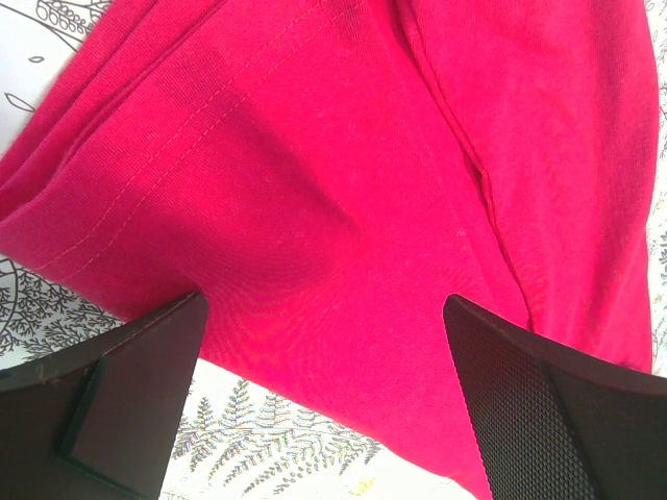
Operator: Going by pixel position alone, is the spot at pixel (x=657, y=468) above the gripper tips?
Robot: no
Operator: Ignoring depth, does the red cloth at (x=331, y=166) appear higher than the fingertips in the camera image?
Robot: yes
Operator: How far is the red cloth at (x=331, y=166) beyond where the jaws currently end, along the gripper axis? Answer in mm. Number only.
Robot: 39
